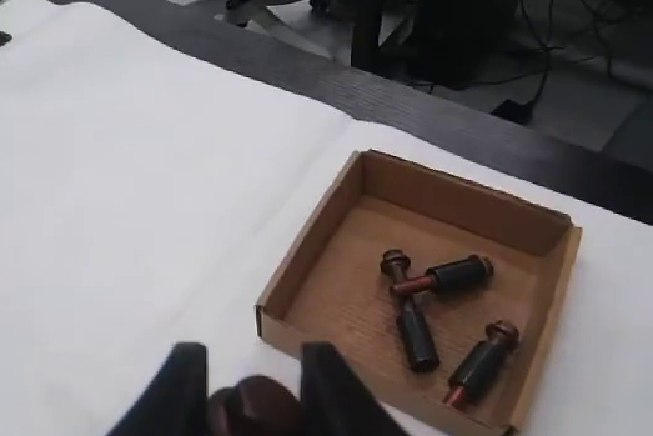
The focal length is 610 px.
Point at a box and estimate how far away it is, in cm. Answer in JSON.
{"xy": [326, 292], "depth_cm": 41.5}
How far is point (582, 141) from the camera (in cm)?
151.8
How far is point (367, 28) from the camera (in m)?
1.445
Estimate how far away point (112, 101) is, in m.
0.554
